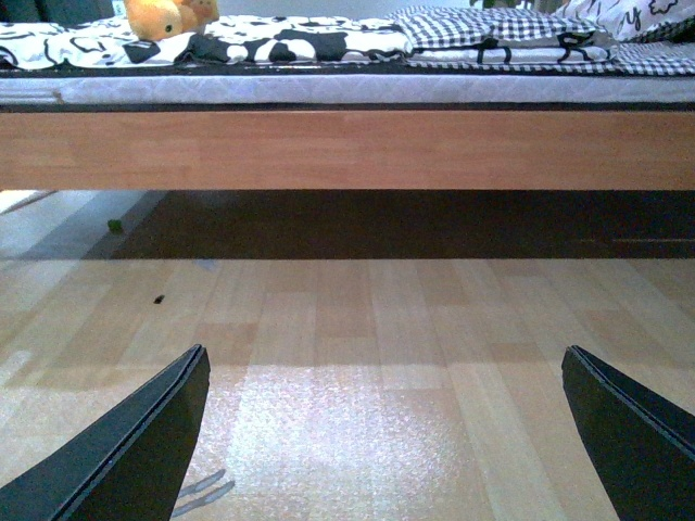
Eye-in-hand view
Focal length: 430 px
Tell me the distance from the camera to pixel (344, 475). In mm, please.
roughly 661 millimeters
Can you tell how far pixel (358, 287) is from the camera? In mm, please.
roughly 1091 millimeters
Camera-to-pixel (275, 346) range? In mm, please.
roughly 924 millimeters
